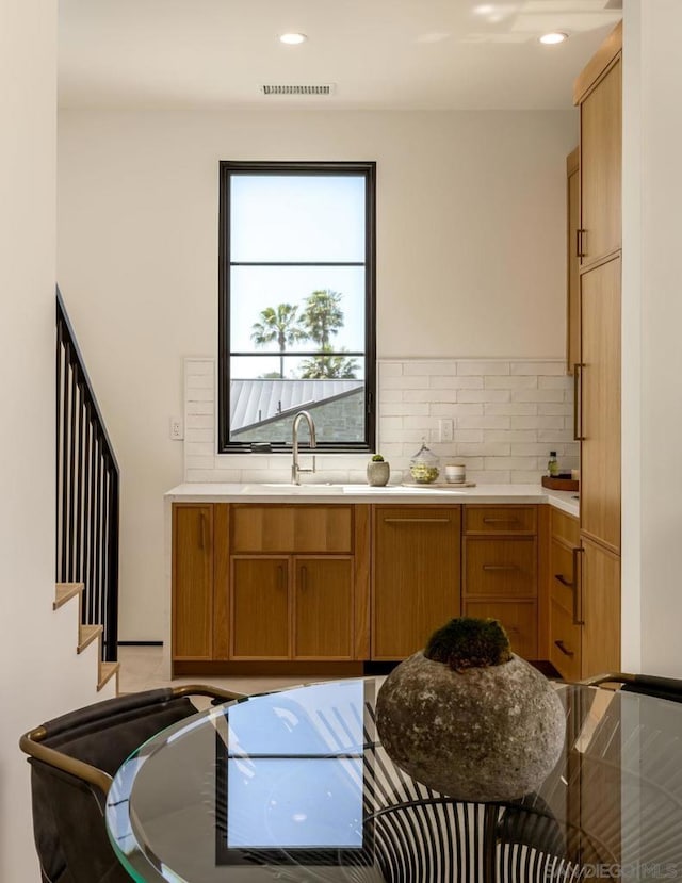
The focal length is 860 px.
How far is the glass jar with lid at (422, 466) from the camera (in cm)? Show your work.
Edges: (424, 442), (424, 485)
Actual span ≈ 23.0 cm
Span in the image = 485 − 442 = 43 px
Depth = focal length × actual span ÷ span in the image = 860 × 23.0 ÷ 43 = 460.0 cm
